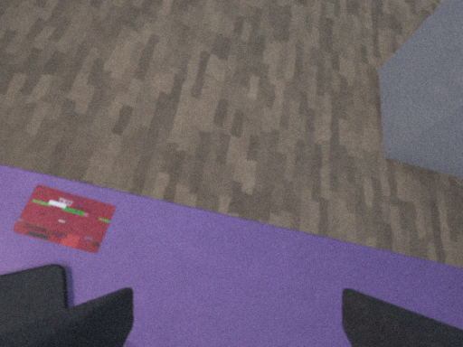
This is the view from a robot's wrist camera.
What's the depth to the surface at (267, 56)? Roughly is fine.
Somewhere near 71 in.
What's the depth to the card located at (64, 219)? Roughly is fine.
Somewhere near 13 in.
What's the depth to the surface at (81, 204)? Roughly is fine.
Somewhere near 13 in.
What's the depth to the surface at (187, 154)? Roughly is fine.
Somewhere near 57 in.
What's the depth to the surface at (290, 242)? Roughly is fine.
Somewhere near 15 in.
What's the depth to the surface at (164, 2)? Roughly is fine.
Somewhere near 71 in.
